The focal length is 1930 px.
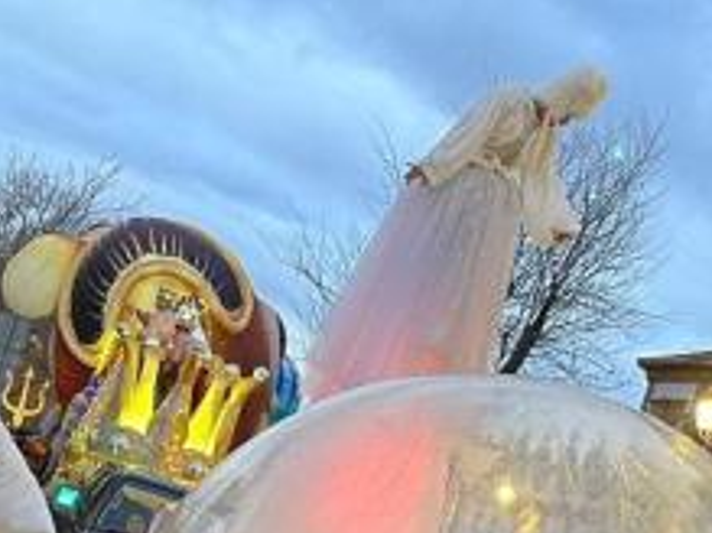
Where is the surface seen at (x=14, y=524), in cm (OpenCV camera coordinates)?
(-51, 39, 284)

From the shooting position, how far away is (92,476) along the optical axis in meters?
12.3

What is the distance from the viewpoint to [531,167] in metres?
5.80

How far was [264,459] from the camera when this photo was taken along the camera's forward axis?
9.76 ft

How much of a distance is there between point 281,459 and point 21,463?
1.31 feet

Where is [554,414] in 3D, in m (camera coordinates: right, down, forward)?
(0.29, 0.22, 2.86)

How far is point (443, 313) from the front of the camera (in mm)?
5496

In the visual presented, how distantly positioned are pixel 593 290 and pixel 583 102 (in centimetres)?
2424

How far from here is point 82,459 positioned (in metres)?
12.9

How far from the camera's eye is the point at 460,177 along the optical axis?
568 cm

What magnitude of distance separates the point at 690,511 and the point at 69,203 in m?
59.5

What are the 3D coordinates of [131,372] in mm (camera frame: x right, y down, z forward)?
(-1613, 760, 13849)

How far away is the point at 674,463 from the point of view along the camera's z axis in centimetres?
283

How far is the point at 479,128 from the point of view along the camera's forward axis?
5.69 meters

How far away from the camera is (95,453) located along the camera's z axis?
1296 cm

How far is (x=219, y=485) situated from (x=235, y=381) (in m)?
10.9
